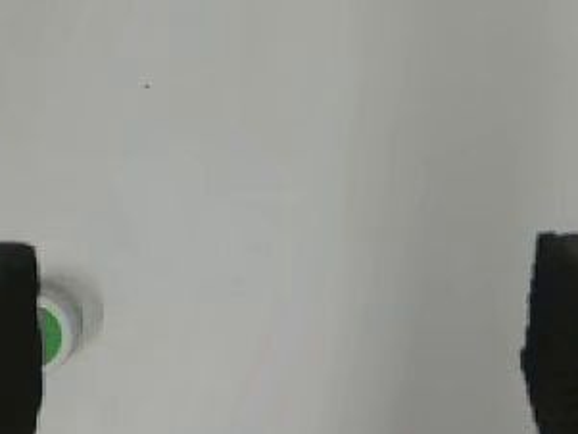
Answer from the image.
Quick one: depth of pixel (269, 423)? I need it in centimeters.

Estimated at 37.3 cm.

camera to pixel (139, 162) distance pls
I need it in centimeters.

35.3 cm, roughly.

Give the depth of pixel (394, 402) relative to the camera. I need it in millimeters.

Roughly 373 mm from the viewpoint.

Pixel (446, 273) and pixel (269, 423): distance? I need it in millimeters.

That's roughly 89 mm.

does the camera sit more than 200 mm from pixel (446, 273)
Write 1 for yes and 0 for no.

1

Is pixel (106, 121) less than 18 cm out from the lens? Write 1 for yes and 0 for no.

0

